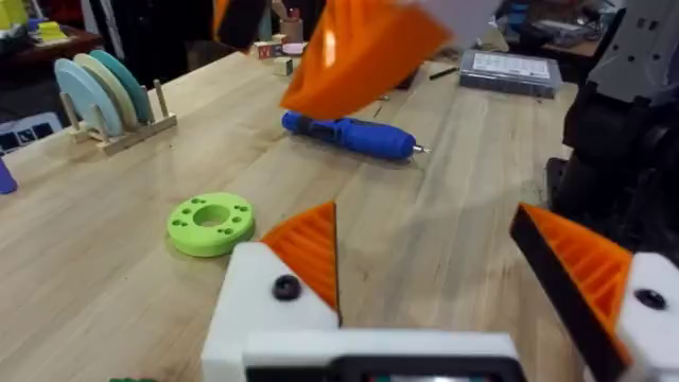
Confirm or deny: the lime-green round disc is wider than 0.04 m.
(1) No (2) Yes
2
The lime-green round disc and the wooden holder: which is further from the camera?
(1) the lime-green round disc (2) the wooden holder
2
